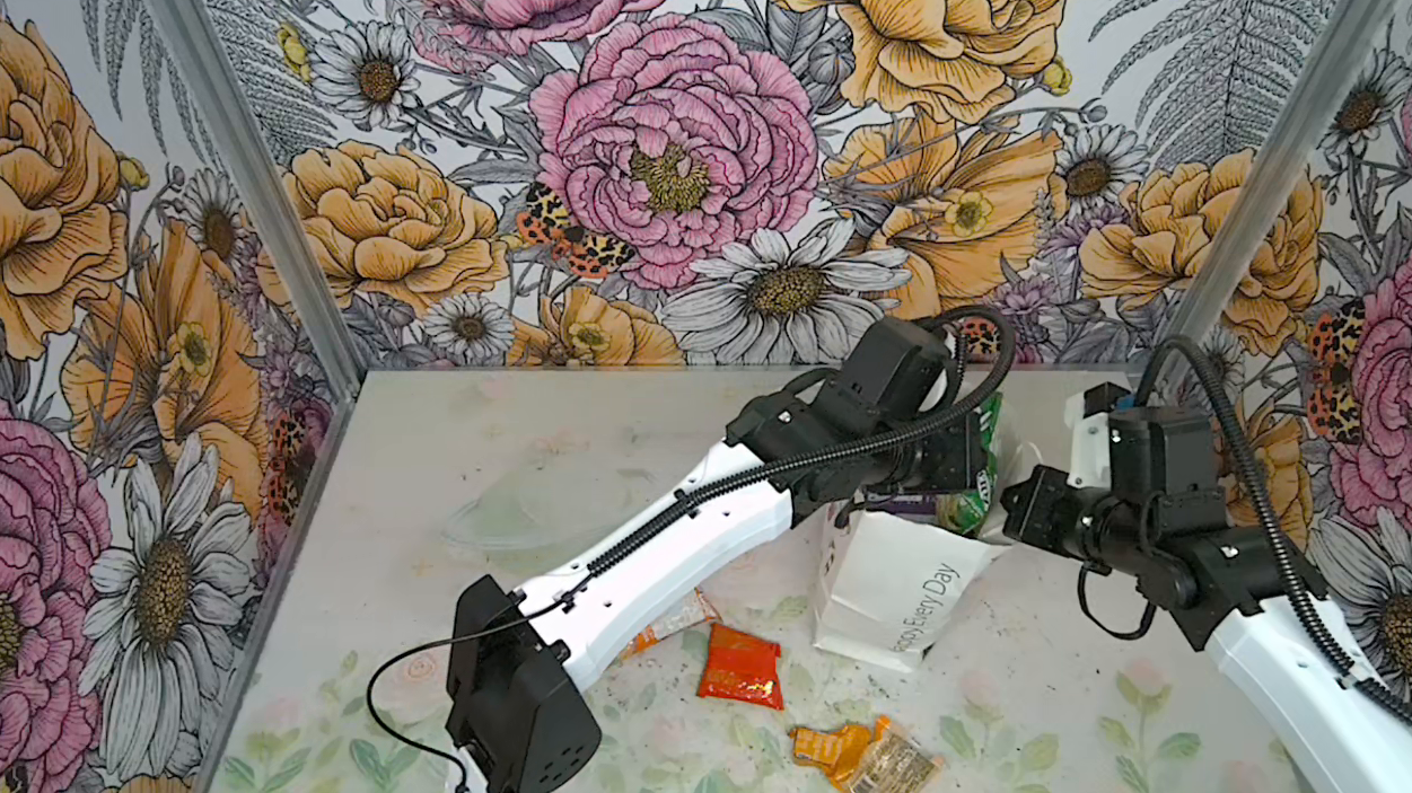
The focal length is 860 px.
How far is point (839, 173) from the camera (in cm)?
103.1
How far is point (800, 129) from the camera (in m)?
0.990
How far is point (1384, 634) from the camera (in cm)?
88.1
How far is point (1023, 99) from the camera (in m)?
0.968
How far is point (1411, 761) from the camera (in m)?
0.446
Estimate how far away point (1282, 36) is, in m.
0.922
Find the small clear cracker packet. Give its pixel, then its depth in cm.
(895, 773), 85.7 cm
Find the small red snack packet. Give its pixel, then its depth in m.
(735, 666), 0.923 m
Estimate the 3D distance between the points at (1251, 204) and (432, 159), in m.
0.989
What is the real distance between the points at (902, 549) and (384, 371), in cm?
85.5
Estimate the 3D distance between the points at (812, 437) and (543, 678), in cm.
22.9
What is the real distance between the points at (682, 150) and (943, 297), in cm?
41.8
